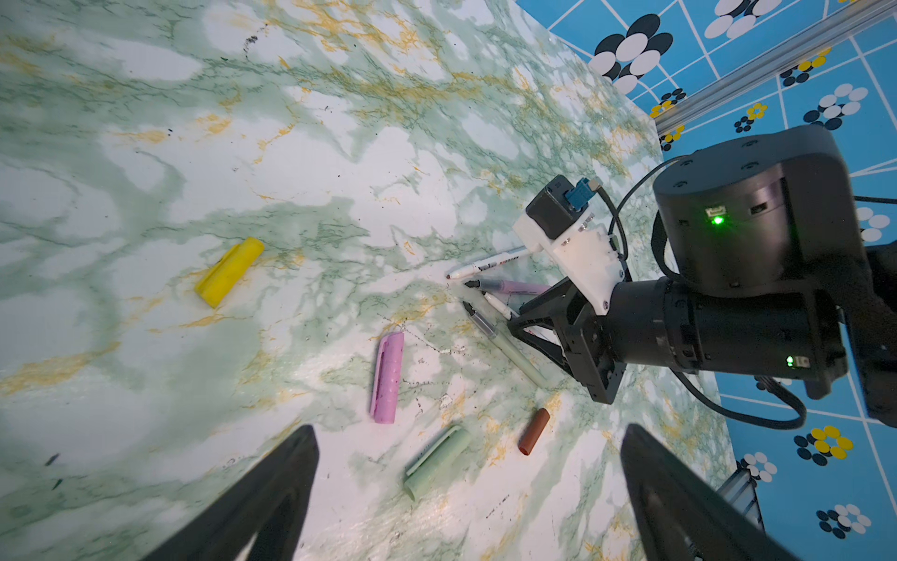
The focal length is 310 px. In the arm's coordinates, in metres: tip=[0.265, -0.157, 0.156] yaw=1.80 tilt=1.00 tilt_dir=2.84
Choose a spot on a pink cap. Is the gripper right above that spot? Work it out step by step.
Pink cap: pixel (387, 377)
Spot straight below the gripper: (325, 412)
Error right in the picture ≈ 0.035 m
Error up in the picture ≈ 0.021 m
Picture right, in the arm's axes = (cos(yaw), sin(yaw)) = (cos(1.80), sin(1.80)) = (-0.227, 0.974)
Picture up, in the arm's axes = (-sin(yaw), cos(yaw)) = (-0.974, -0.227)
Move = error right × picture right + error up × picture up = 0.035 × (-0.227, 0.974) + 0.021 × (-0.974, -0.227) = (-0.028, 0.029) m
Goal = tip + move = (0.265, -0.157) + (-0.028, 0.029) = (0.237, -0.128) m
Distance to move = √((-0.028)² + 0.029²) = 0.040 m
Lined up (within 0.02 m)? 0.040 ≥ 0.02, so no
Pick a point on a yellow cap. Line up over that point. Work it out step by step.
Yellow cap: pixel (230, 271)
Spot straight below the gripper: (325, 412)
Error right in the picture ≈ -0.065 m
Error up in the picture ≈ 0.073 m
Picture right, in the arm's axes = (cos(yaw), sin(yaw)) = (cos(1.80), sin(1.80)) = (-0.227, 0.974)
Picture up, in the arm's axes = (-sin(yaw), cos(yaw)) = (-0.974, -0.227)
Move = error right × picture right + error up × picture up = -0.065 × (-0.227, 0.974) + 0.073 × (-0.974, -0.227) = (-0.056, -0.080) m
Goal = tip + move = (0.265, -0.157) + (-0.056, -0.080) = (0.209, -0.237) m
Distance to move = √((-0.056)² + (-0.080)²) = 0.098 m
Lined up to begin with (within 0.02 m)? 0.098 ≥ 0.02, so no
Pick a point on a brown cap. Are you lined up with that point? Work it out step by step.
Brown cap: pixel (534, 430)
Spot straight below the gripper: (325, 412)
Error right in the picture ≈ 0.185 m
Error up in the picture ≈ -0.022 m
Picture right, in the arm's axes = (cos(yaw), sin(yaw)) = (cos(1.80), sin(1.80)) = (-0.227, 0.974)
Picture up, in the arm's axes = (-sin(yaw), cos(yaw)) = (-0.974, -0.227)
Move = error right × picture right + error up × picture up = 0.185 × (-0.227, 0.974) + (-0.022) × (-0.974, -0.227) = (-0.021, 0.185) m
Goal = tip + move = (0.265, -0.157) + (-0.021, 0.185) = (0.244, 0.028) m
Distance to move = √((-0.021)² + 0.185²) = 0.186 m
Lined up (within 0.02 m)? 0.186 ≥ 0.02, so no
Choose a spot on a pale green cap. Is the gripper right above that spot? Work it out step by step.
Pale green cap: pixel (437, 462)
Spot straight below the gripper: (325, 412)
Error right in the picture ≈ 0.079 m
Error up in the picture ≈ -0.034 m
Picture right, in the arm's axes = (cos(yaw), sin(yaw)) = (cos(1.80), sin(1.80)) = (-0.227, 0.974)
Picture up, in the arm's axes = (-sin(yaw), cos(yaw)) = (-0.974, -0.227)
Move = error right × picture right + error up × picture up = 0.079 × (-0.227, 0.974) + (-0.034) × (-0.974, -0.227) = (0.015, 0.085) m
Goal = tip + move = (0.265, -0.157) + (0.015, 0.085) = (0.280, -0.072) m
Distance to move = √(0.015² + 0.085²) = 0.086 m
Lined up (within 0.02 m)? 0.086 ≥ 0.02, so no
